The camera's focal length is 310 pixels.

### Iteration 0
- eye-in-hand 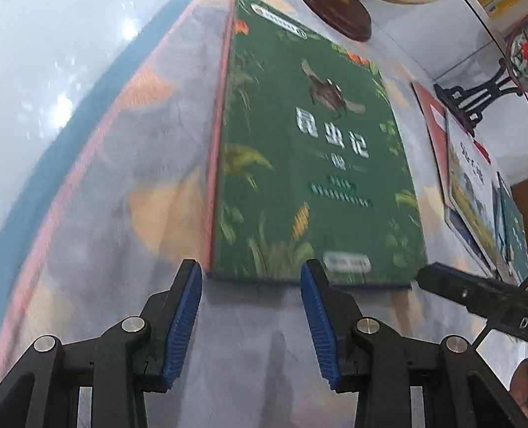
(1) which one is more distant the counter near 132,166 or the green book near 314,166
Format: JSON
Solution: {"result": "green book"}
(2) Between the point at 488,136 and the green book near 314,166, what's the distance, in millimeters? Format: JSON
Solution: {"result_mm": 713}
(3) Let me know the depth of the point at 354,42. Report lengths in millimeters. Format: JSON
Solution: {"result_mm": 346}

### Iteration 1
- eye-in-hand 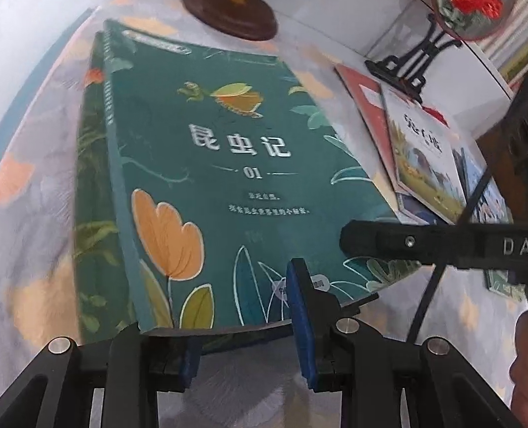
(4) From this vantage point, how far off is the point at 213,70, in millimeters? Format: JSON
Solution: {"result_mm": 208}
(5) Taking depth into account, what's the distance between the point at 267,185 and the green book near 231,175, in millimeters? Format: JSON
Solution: {"result_mm": 21}

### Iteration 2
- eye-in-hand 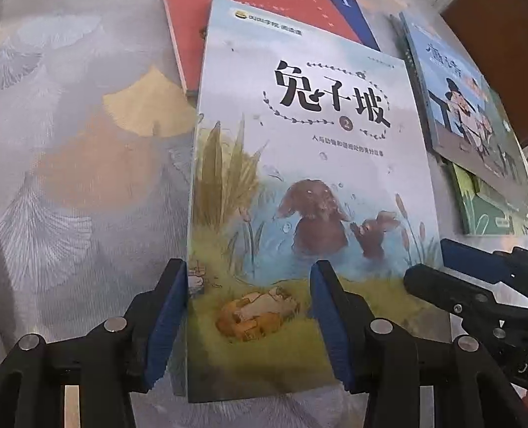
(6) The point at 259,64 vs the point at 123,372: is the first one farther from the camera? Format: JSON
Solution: {"result": true}
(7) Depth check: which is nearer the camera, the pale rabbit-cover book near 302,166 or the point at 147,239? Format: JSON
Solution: {"result": "point at 147,239"}

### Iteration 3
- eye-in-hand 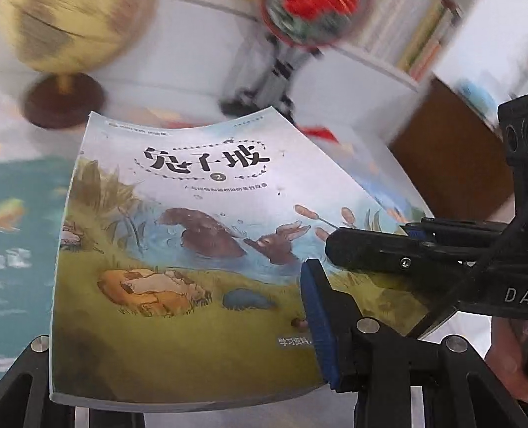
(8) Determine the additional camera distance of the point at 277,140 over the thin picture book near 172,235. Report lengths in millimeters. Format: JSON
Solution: {"result_mm": 97}
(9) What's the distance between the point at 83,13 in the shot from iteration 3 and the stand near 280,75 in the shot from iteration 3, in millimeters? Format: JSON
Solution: {"result_mm": 360}
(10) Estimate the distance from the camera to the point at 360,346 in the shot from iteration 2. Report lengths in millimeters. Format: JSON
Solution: {"result_mm": 73}
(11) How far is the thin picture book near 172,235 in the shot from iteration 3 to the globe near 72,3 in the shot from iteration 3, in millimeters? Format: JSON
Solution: {"result_mm": 262}
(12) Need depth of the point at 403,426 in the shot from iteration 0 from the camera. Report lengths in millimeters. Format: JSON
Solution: {"result_mm": 46}
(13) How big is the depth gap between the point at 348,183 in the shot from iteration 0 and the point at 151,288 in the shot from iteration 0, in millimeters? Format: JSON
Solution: {"result_mm": 63}
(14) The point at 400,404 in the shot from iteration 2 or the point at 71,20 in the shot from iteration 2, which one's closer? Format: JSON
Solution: {"result": "point at 400,404 in the shot from iteration 2"}
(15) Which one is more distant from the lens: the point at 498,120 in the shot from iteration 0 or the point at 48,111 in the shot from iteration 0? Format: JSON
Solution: {"result": "point at 498,120 in the shot from iteration 0"}
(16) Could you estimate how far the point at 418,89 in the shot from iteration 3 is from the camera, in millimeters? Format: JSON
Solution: {"result_mm": 691}
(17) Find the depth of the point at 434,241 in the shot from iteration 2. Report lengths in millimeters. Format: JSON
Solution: {"result_mm": 182}
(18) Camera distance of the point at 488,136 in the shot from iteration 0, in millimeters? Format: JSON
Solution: {"result_mm": 609}
